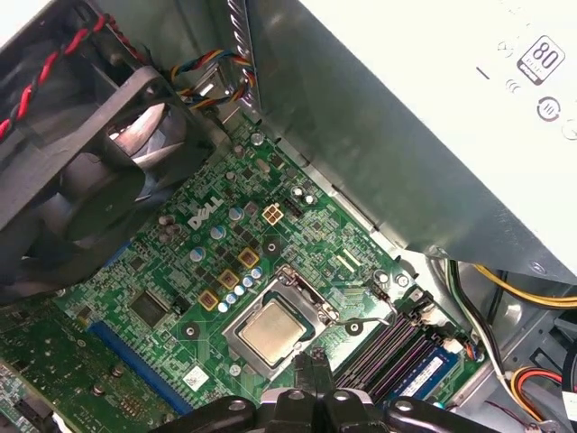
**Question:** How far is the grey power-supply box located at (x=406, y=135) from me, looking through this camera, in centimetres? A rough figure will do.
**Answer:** 11 centimetres

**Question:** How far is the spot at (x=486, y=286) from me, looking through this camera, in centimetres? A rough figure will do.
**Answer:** 25 centimetres

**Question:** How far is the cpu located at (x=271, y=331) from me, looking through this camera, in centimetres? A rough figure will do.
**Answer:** 23 centimetres

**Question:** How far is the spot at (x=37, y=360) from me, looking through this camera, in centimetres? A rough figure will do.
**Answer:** 17 centimetres

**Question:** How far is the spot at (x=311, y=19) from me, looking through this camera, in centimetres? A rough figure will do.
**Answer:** 10 centimetres

